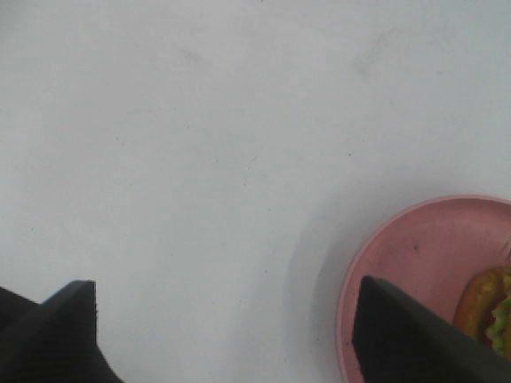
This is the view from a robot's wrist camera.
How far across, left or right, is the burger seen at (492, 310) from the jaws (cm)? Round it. Around 17 cm right.
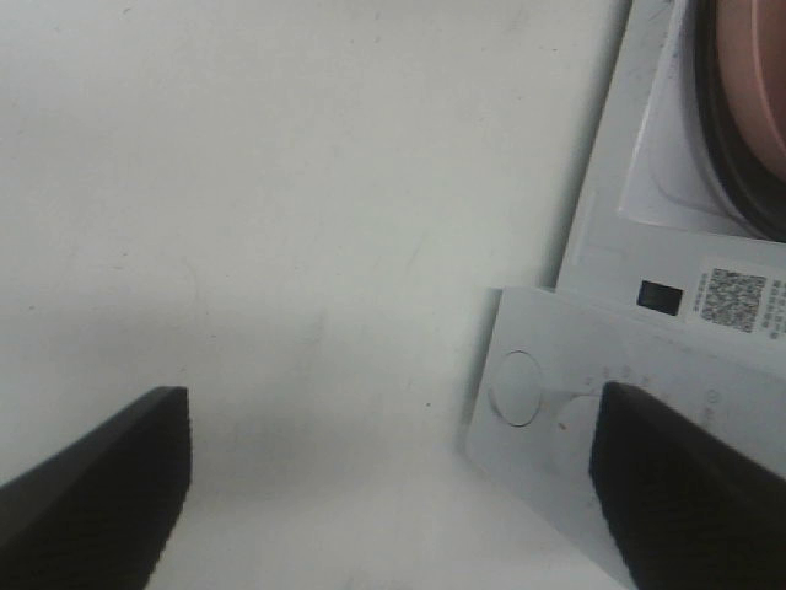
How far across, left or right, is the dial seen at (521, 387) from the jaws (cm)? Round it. Around 7 cm right.
